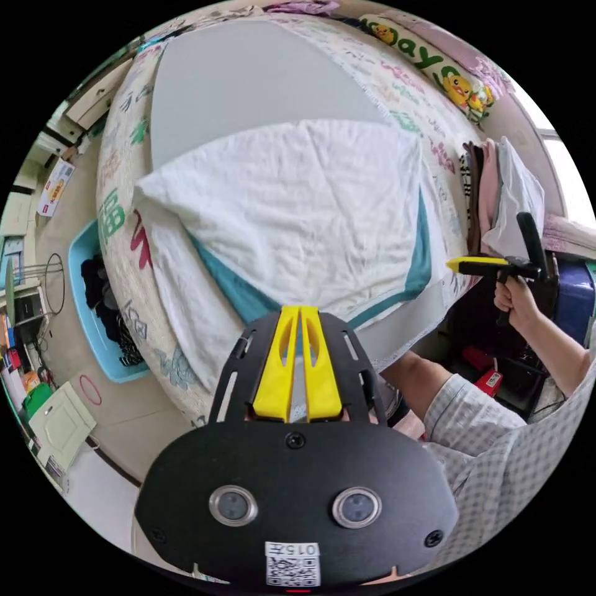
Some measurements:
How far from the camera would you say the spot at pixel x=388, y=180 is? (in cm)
24.1cm
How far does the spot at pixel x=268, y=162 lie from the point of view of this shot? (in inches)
7.8in
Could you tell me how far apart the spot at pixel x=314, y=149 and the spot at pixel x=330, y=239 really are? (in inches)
6.0in
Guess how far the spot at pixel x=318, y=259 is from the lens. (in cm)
23.7cm
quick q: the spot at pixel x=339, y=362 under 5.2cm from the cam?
No
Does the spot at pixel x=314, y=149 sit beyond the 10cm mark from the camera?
Yes
